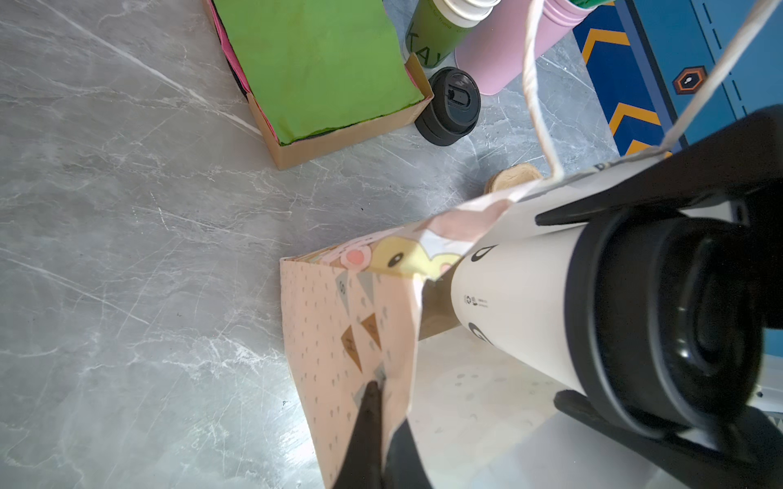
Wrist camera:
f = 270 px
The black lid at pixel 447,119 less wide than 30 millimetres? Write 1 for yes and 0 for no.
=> 0
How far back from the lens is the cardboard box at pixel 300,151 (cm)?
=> 30.4 centimetres.
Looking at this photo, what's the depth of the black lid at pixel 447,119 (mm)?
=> 370 millimetres.
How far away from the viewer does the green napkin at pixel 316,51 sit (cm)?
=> 31.4 centimetres.
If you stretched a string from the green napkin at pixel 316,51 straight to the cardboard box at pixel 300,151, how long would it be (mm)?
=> 112 millimetres.
